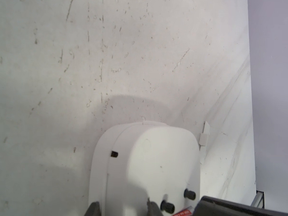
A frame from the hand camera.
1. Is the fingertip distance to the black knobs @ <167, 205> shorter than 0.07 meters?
Yes
